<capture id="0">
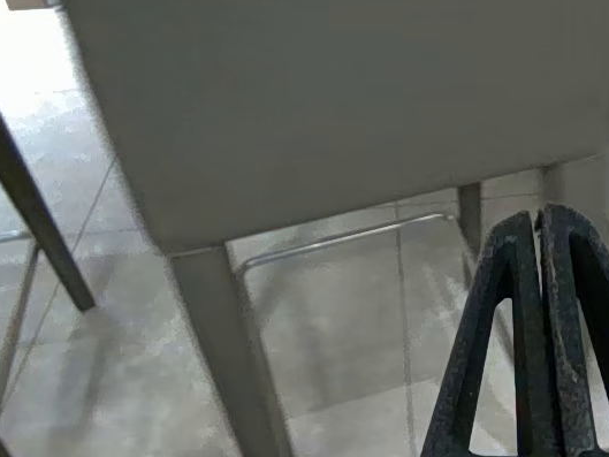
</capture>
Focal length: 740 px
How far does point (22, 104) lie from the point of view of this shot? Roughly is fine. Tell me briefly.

From the lens, point (22, 104) is about 78 inches away.

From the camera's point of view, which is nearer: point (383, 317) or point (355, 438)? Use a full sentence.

Comparing point (383, 317) and point (355, 438), the smaller distance from the camera belongs to point (355, 438).

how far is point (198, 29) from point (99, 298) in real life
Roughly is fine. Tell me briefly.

The straight-line distance between point (99, 298) and point (198, 29) is 38 inches.

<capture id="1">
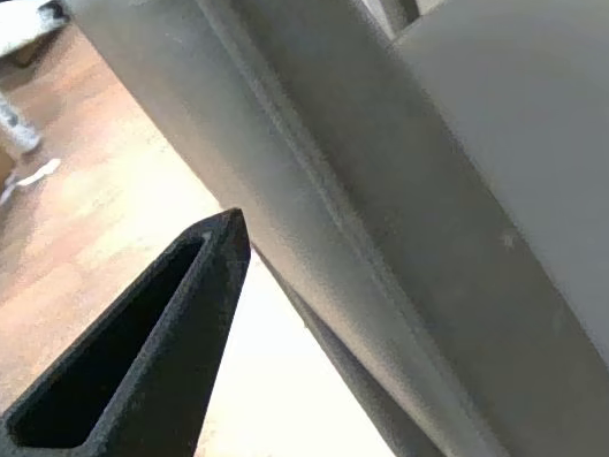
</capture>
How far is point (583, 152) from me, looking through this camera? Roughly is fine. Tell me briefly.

The depth of point (583, 152) is 13 inches.

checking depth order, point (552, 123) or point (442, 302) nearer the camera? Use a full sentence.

From the camera's viewpoint, the closer of point (552, 123) and point (442, 302) is point (442, 302).

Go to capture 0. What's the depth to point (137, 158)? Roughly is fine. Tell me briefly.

The scene depth at point (137, 158) is 21 inches.

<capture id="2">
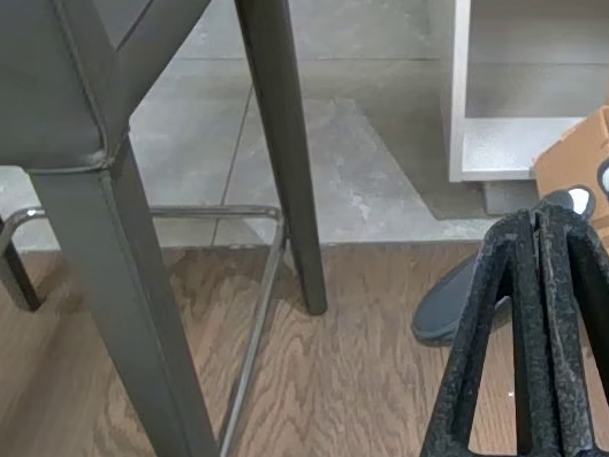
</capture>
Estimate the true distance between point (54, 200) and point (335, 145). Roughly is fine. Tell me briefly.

From point (54, 200) to point (335, 145) it is 37 inches.

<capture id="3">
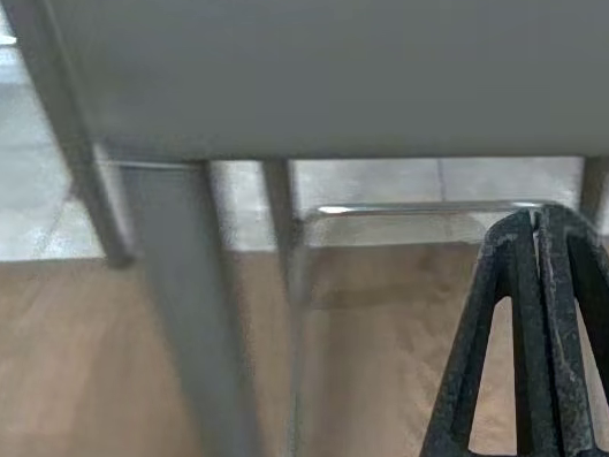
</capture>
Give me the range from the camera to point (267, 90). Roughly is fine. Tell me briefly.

Point (267, 90) appears at a camera distance of 14 inches.

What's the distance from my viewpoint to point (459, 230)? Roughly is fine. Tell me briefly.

The distance between the lens and point (459, 230) is 44 inches.

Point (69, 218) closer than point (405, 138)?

no

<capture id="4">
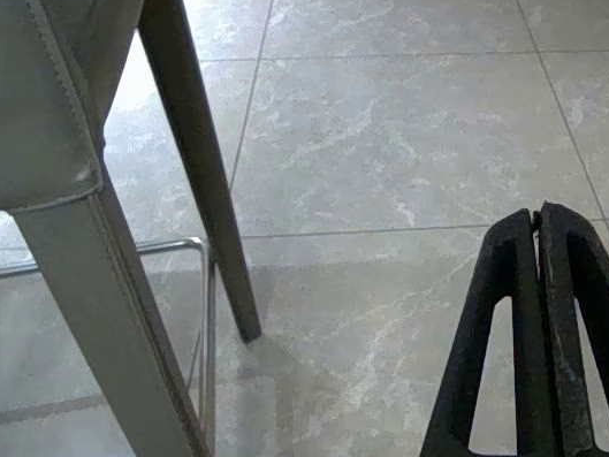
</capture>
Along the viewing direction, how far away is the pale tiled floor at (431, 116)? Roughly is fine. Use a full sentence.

From the lens, the pale tiled floor at (431, 116) is about 55 inches away.

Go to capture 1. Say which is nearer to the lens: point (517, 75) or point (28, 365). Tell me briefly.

Depth-wise, of point (517, 75) and point (28, 365), the nearer is point (517, 75).

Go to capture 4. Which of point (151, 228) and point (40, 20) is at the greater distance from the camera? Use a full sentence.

Seen from the camera, of point (151, 228) and point (40, 20) the further one is point (151, 228).

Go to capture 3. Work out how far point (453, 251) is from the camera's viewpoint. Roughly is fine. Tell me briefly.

The depth of point (453, 251) is 43 inches.

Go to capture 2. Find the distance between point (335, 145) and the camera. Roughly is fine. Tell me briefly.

Point (335, 145) is at a depth of 52 inches.

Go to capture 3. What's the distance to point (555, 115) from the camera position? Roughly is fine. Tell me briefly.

From the lens, point (555, 115) is about 14 inches away.

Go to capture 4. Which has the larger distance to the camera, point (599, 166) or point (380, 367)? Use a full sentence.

Between point (599, 166) and point (380, 367), the more distant from the lens is point (599, 166).

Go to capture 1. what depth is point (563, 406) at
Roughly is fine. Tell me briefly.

Point (563, 406) has a depth from the camera of 8 inches.

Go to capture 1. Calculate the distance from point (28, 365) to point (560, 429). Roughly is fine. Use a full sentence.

The actual distance between point (28, 365) and point (560, 429) is close to 60 inches.

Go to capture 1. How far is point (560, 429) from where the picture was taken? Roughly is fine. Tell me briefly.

Looking through the camera, point (560, 429) is about 8 inches away.

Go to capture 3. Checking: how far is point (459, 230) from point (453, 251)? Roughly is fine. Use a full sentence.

A straight line from point (459, 230) to point (453, 251) would be 2 inches long.

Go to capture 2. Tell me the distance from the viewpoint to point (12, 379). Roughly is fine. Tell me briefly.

Point (12, 379) appears at a camera distance of 39 inches.

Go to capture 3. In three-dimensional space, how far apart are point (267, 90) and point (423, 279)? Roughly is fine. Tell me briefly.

The distance of point (267, 90) from point (423, 279) is about 29 inches.

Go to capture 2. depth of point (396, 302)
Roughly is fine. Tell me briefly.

The camera sees point (396, 302) at a depth of 40 inches.

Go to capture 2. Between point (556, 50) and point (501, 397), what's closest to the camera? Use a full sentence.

Of point (556, 50) and point (501, 397), nearest the camera position is point (501, 397).

